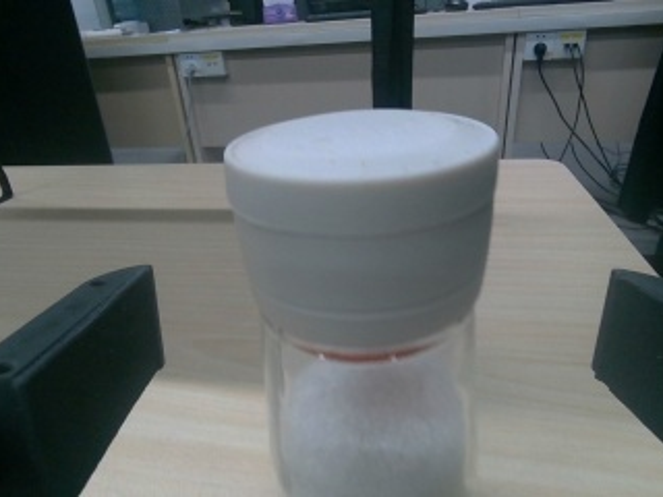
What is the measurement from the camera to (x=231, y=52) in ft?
5.360

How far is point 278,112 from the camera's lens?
170.6 centimetres

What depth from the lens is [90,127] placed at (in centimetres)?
144.3

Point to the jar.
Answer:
(365, 311)

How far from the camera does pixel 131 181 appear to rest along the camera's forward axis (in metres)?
0.486

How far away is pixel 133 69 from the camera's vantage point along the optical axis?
5.671 ft

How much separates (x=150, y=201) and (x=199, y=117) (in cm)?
149.1

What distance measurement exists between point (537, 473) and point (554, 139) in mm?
1596

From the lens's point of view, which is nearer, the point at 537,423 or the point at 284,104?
the point at 537,423

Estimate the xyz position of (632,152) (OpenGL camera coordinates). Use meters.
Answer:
(0.788, 0.252, -1.166)

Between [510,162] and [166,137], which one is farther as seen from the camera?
[166,137]

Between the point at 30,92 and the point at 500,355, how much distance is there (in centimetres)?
169.5

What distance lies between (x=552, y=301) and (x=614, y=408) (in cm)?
7.1

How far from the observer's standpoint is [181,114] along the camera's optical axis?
177.6 cm

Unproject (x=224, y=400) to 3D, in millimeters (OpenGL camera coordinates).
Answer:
(-45, -64, -189)

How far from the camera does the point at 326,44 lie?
154.8 centimetres

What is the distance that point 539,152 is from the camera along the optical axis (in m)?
1.561

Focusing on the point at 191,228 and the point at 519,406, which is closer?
the point at 519,406
